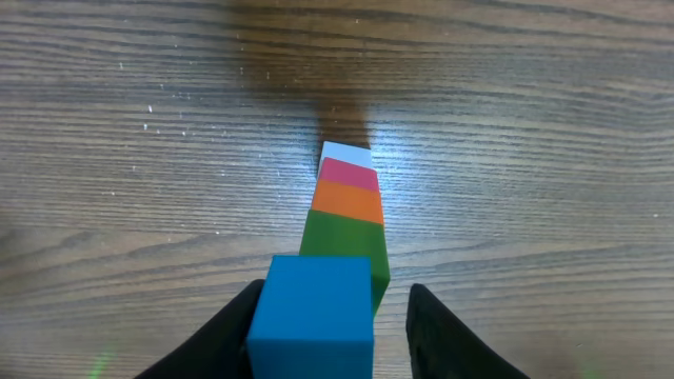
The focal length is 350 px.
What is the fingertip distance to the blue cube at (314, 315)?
2.5 centimeters.
